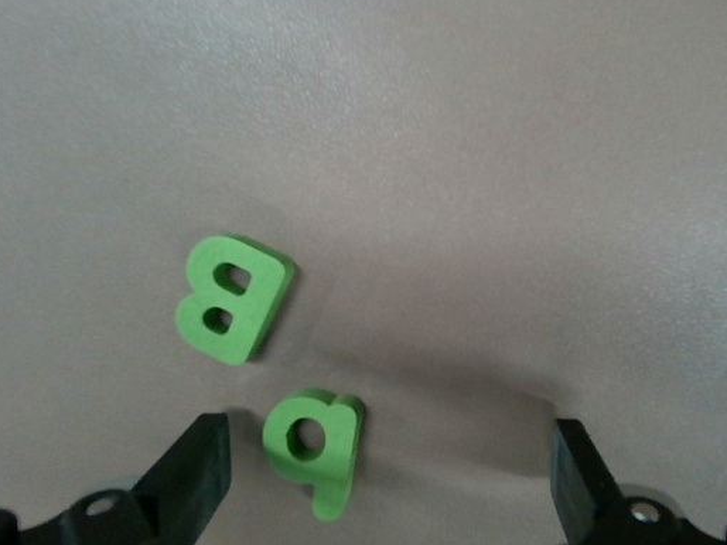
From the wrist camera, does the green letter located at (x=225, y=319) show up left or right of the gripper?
Left
